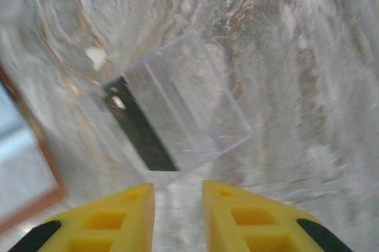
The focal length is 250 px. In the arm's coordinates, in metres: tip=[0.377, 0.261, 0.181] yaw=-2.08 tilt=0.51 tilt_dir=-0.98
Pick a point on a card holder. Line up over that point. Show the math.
Card holder: pixel (2, 157)
Spot straight below the gripper: (141, 141)
Gap right in the image: about -0.118 m
Gap up in the image: about -0.010 m
Image right, in the arm's axes = (cos(yaw), sin(yaw)) = (cos(-2.08), sin(-2.08)) = (-0.487, -0.873)
Image up, in the arm's axes = (-sin(yaw), cos(yaw)) = (0.873, -0.487)
Move = gap right * image right + gap up * image up = -0.118 * (-0.487, -0.873) + (-0.010) * (0.873, -0.487) = (0.049, 0.108) m
Goal = tip + move = (0.377, 0.261) + (0.049, 0.108) = (0.426, 0.369) m
Distance to move = sqrt(0.049^2 + 0.108^2) = 0.119 m
Lined up to begin with (within 0.02 m)? 0.119 >= 0.02, so no
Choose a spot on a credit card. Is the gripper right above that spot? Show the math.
Credit card: pixel (182, 113)
Spot straight below the gripper: (141, 141)
Gap right in the image: about 0.046 m
Gap up in the image: about 0.023 m
Image right, in the arm's axes = (cos(yaw), sin(yaw)) = (cos(-2.08), sin(-2.08)) = (-0.487, -0.873)
Image up, in the arm's axes = (-sin(yaw), cos(yaw)) = (0.873, -0.487)
Move = gap right * image right + gap up * image up = 0.046 * (-0.487, -0.873) + 0.023 * (0.873, -0.487) = (-0.002, -0.051) m
Goal = tip + move = (0.377, 0.261) + (-0.002, -0.051) = (0.375, 0.210) m
Distance to move = sqrt((-0.002)^2 + (-0.051)^2) = 0.051 m
Lined up (within 0.02 m)? 0.051 >= 0.02, so no
